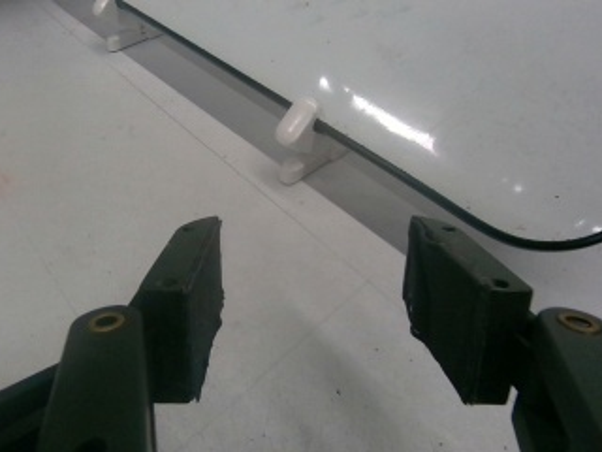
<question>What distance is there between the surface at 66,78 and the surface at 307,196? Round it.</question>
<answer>roughly 18cm</answer>
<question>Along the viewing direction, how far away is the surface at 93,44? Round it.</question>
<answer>Its depth is about 27cm.</answer>
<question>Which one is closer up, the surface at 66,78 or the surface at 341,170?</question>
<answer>The surface at 341,170.</answer>
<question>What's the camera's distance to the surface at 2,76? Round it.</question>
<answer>Roughly 25cm.</answer>
